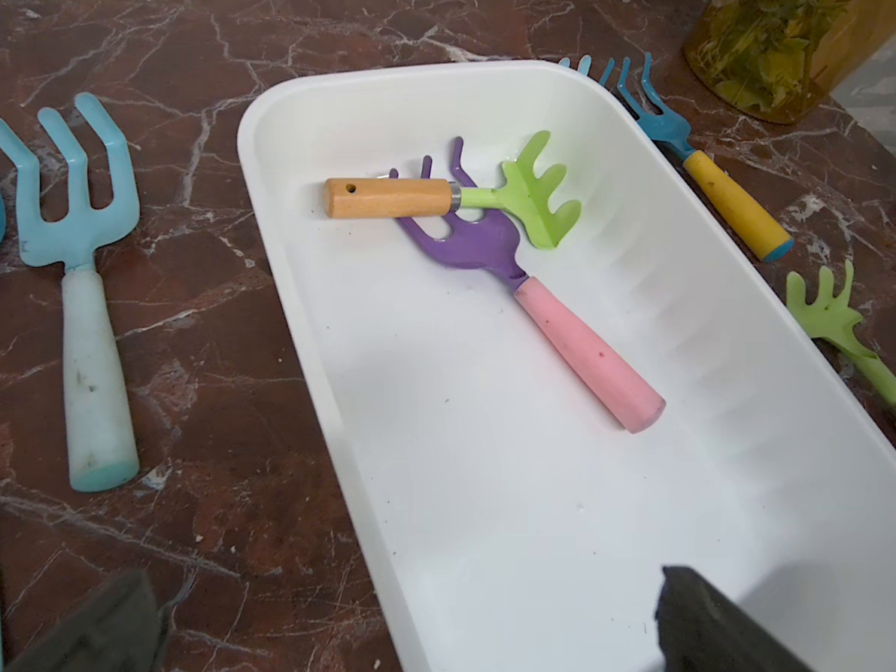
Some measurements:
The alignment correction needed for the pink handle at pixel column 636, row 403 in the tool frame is 0.126m to the right and 0.080m down.
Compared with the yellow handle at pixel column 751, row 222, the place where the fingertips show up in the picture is lower.
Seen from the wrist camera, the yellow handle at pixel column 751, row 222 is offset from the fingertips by 0.270m to the right.
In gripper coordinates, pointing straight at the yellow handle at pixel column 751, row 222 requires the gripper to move down.
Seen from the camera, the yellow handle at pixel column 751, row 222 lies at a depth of 0.394m.
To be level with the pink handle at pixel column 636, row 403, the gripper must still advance 0.162m.
